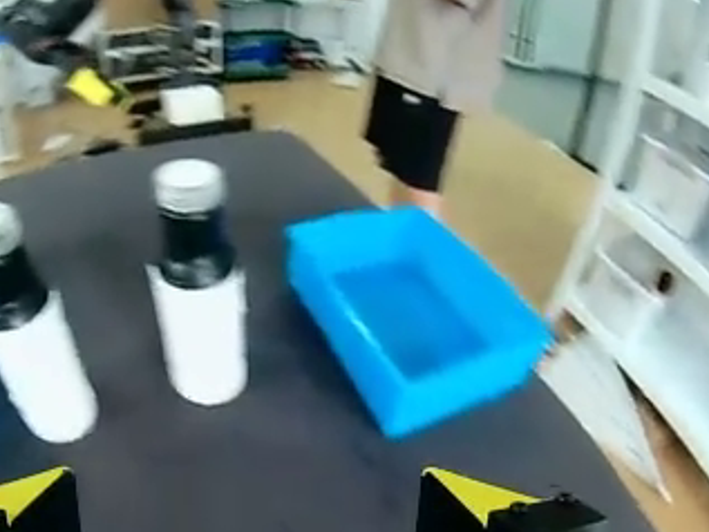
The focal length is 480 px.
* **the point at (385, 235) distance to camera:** 0.54 meters
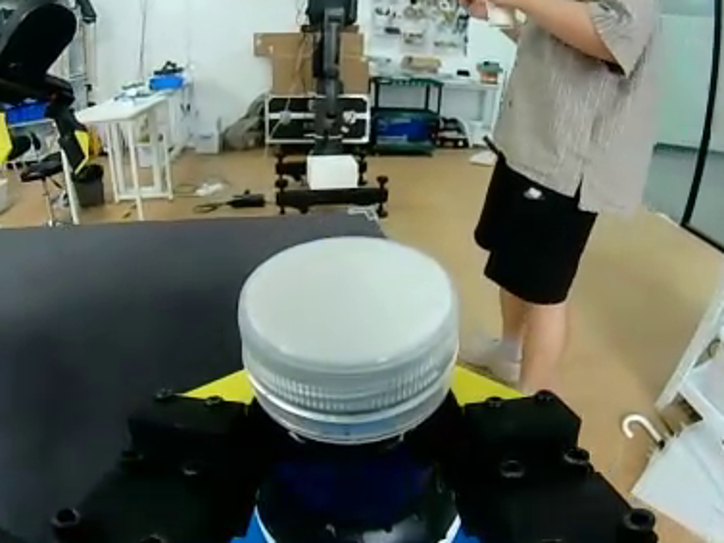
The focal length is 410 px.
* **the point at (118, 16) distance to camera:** 3.01 meters
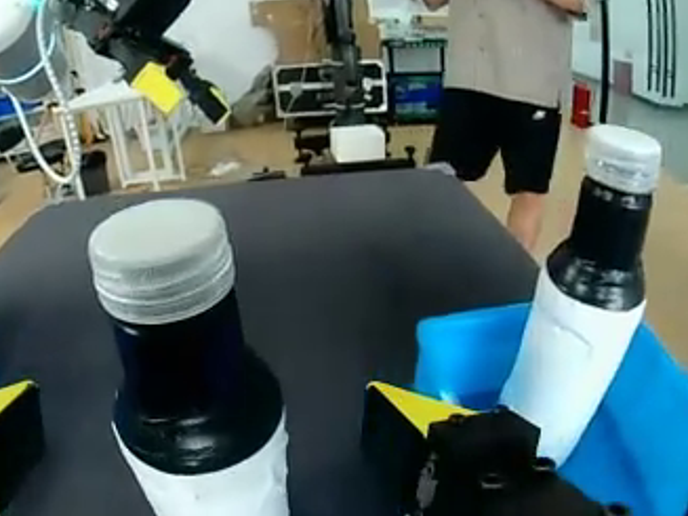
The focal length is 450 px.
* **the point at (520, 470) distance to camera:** 0.07 meters
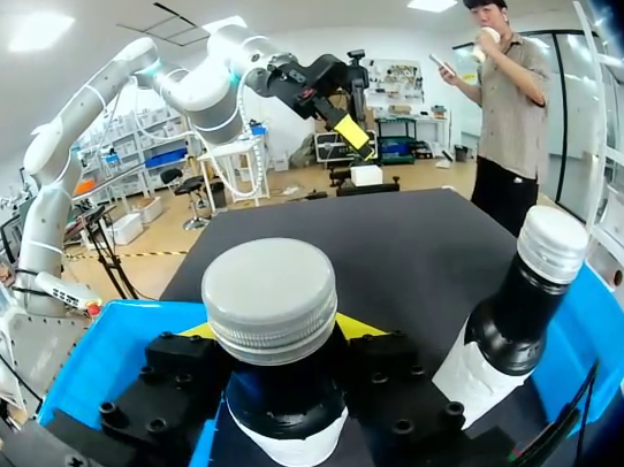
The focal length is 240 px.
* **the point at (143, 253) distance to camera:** 1.96 meters
